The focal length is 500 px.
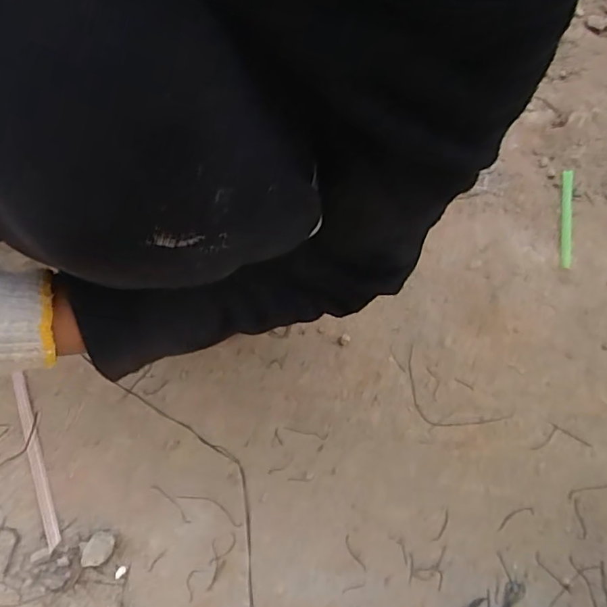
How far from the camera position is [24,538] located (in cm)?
38.9

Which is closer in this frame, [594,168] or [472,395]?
[472,395]

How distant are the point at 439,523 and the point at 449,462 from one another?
0.046 metres

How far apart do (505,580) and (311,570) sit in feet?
0.443

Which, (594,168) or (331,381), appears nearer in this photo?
(331,381)

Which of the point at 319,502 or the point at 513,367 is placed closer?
the point at 319,502

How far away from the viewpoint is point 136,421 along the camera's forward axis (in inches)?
16.60

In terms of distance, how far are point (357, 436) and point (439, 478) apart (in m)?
0.070

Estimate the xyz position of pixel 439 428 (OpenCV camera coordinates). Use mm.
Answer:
(110, 101, 404)

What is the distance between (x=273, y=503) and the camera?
1.262 feet

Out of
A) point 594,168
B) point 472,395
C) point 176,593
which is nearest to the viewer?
point 176,593

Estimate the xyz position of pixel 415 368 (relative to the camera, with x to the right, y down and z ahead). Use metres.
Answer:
(0.096, 0.056, 0.431)

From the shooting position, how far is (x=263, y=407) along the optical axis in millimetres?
423

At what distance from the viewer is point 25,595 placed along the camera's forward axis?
0.372 m

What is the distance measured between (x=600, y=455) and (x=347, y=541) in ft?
0.679

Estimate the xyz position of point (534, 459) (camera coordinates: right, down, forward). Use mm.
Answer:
(179, 121, 388)

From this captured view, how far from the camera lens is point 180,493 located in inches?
15.40

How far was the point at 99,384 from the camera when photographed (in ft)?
1.425

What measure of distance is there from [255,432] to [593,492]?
260mm

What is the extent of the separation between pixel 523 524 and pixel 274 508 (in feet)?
0.601

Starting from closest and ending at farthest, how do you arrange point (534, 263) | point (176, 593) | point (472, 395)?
1. point (176, 593)
2. point (472, 395)
3. point (534, 263)

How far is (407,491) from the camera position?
1.260 ft

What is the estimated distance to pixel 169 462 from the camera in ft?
1.321
